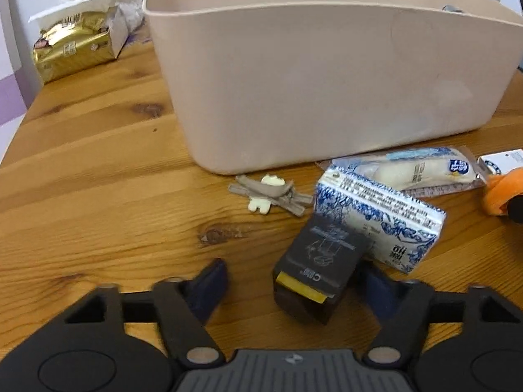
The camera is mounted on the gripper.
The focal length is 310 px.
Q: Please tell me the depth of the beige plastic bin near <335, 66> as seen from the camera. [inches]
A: 5.8 in.
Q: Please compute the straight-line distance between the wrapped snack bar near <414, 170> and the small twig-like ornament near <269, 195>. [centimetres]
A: 9.5 cm.
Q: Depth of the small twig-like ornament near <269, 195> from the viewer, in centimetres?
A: 19.3 cm.
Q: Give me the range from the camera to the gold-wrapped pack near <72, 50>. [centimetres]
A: 31.1 cm.
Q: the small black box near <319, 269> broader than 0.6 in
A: Yep.
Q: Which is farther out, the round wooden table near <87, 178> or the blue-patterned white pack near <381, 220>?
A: The round wooden table.
